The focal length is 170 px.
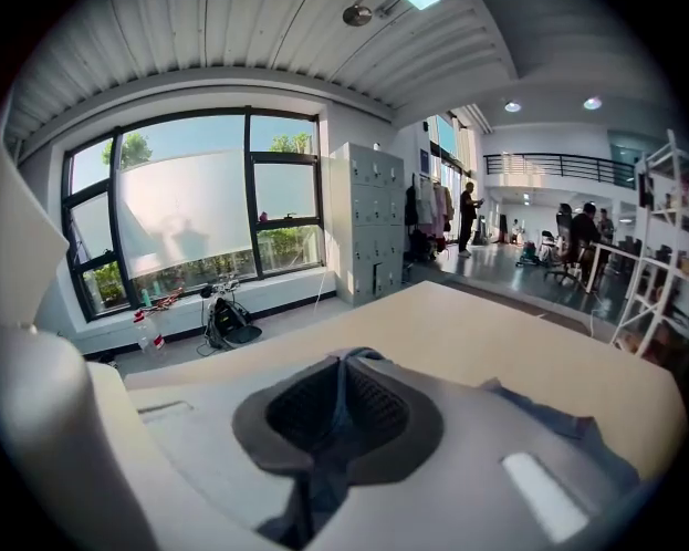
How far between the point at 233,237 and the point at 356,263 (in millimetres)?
1476

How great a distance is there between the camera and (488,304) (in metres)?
0.43

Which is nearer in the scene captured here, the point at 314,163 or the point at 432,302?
the point at 432,302

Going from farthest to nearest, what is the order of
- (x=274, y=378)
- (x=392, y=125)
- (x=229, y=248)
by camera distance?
(x=392, y=125) > (x=229, y=248) > (x=274, y=378)

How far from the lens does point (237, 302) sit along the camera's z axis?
5.338ft

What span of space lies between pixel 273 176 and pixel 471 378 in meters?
2.36

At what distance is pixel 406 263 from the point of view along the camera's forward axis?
8.839ft

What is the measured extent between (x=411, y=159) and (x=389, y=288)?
92.20 inches

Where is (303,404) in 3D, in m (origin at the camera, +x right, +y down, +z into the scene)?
(-0.023, 0.071, 0.078)

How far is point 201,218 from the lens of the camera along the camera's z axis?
4.846 feet

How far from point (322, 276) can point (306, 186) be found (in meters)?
1.22

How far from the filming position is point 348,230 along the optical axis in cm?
175.5

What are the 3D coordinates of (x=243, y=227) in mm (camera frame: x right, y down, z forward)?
(-1193, -571, 1761)

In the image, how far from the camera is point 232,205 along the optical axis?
1.63 metres

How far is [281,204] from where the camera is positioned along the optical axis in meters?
1.93

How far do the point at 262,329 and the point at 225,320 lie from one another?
40.7 centimetres

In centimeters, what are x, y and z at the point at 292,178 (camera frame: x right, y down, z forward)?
(-66.5, -124.2, 191.1)

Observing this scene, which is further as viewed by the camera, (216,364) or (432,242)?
(432,242)

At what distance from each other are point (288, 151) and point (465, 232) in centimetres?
364.0

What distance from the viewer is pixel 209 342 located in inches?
50.54

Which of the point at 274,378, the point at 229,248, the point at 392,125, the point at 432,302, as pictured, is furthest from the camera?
the point at 392,125

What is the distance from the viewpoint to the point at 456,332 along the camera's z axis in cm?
34.0
